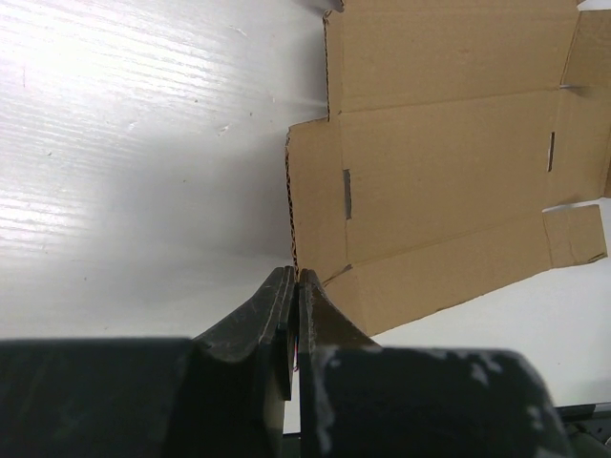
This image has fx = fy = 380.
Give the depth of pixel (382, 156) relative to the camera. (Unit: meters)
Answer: 0.222 m
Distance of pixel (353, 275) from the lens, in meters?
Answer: 0.235 m
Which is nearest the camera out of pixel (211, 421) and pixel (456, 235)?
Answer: Pixel (211, 421)
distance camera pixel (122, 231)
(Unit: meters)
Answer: 0.192 m
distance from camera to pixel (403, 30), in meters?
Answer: 0.201 m
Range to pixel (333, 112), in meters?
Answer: 0.204 m
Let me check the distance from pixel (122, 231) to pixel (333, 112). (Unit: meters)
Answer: 0.128 m
